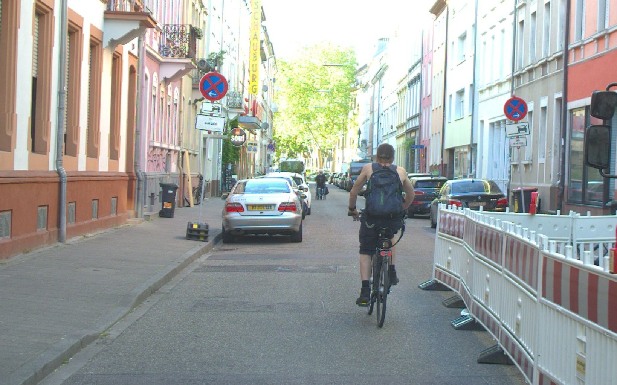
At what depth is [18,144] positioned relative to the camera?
1838 centimetres

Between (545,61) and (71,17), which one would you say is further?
(545,61)

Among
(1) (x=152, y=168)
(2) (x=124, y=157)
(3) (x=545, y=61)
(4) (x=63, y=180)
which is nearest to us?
(4) (x=63, y=180)

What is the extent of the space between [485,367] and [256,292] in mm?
6206

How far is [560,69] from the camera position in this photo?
41091 mm

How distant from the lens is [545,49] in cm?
4468

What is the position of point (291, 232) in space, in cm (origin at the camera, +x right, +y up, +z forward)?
(-37, -85, 2780)

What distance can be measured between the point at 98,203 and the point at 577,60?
1847 centimetres

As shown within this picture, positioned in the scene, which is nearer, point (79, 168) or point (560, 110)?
point (79, 168)

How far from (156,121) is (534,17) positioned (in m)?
18.1

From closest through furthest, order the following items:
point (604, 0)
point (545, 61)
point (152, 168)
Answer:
point (152, 168) → point (604, 0) → point (545, 61)

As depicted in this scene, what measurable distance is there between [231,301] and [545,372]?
7.07m

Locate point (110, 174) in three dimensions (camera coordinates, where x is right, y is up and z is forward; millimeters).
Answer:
(-3998, 364, 26124)

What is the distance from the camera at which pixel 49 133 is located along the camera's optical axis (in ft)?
68.8

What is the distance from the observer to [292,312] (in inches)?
537

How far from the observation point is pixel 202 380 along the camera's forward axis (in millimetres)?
9214

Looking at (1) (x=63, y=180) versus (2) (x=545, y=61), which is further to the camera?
(2) (x=545, y=61)

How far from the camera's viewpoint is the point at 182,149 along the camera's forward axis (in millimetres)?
40142

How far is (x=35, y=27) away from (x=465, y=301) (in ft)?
26.5

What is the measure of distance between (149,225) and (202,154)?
18.9 m

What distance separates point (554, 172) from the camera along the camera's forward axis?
136 feet

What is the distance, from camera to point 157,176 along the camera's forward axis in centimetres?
3388

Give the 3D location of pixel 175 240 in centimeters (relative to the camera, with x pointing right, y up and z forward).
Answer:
(-252, -90, 2447)
